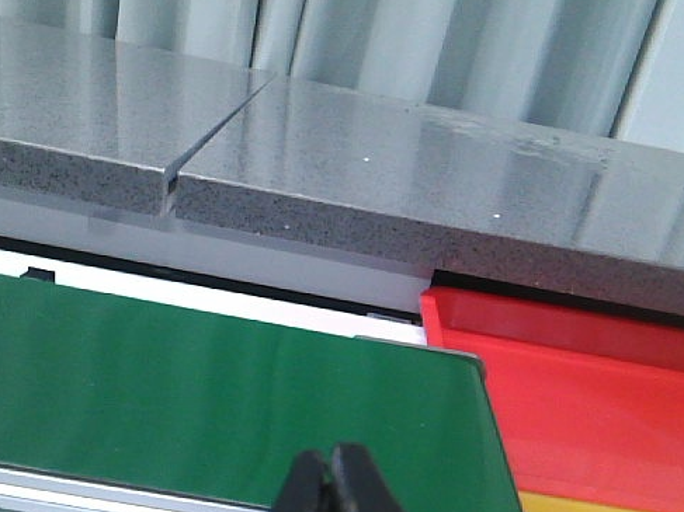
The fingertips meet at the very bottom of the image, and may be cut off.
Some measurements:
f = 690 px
forward distance from fingertips along the approach axis to the red tray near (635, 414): 33.7 centimetres
the red tray left or right of hand: right
